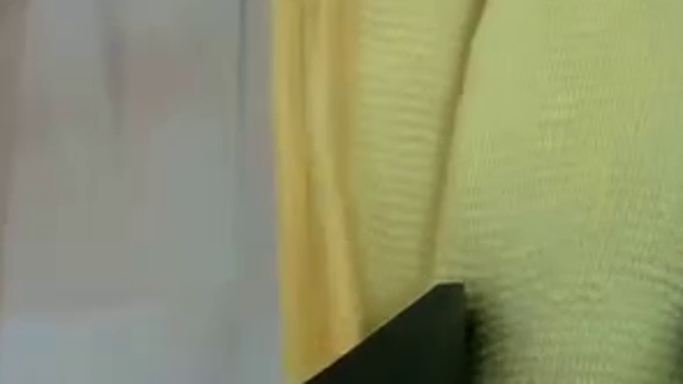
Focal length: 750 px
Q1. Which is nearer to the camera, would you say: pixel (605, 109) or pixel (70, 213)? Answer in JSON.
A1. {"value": "pixel (605, 109)"}

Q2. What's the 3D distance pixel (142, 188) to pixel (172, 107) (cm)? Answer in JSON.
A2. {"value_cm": 1.6}

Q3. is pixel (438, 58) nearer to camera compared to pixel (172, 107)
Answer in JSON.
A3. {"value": true}

